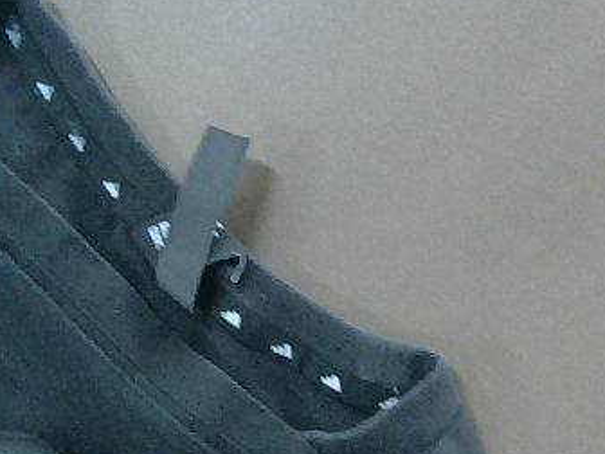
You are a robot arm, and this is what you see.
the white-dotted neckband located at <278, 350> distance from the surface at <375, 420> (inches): 1.5
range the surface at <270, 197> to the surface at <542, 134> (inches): 3.4
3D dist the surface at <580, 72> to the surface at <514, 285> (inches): 2.6
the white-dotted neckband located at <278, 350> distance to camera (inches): 10.2
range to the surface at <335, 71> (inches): 10.5
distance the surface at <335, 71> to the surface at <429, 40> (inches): 1.2
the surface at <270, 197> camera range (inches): 10.6
